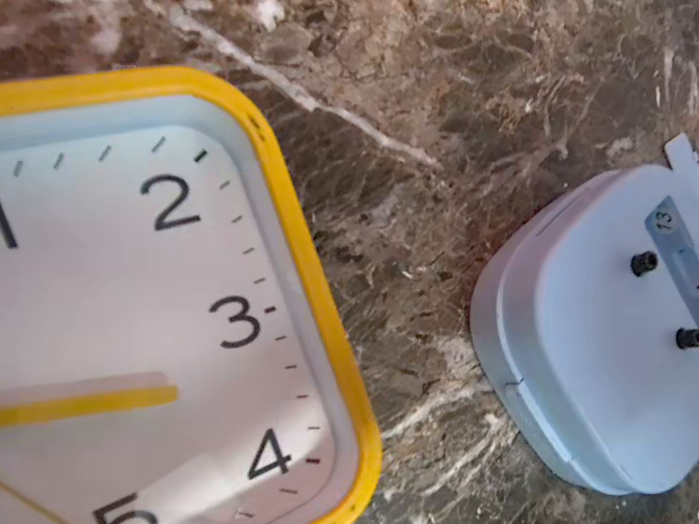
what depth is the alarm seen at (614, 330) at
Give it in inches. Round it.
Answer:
roughly 7 in
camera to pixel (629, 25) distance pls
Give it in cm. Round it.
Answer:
roughly 25 cm
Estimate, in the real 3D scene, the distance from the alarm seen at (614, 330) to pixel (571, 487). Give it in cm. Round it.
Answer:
roughly 6 cm
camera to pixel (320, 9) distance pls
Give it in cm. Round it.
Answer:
roughly 20 cm
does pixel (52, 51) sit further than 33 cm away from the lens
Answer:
no
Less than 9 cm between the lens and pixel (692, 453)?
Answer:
no
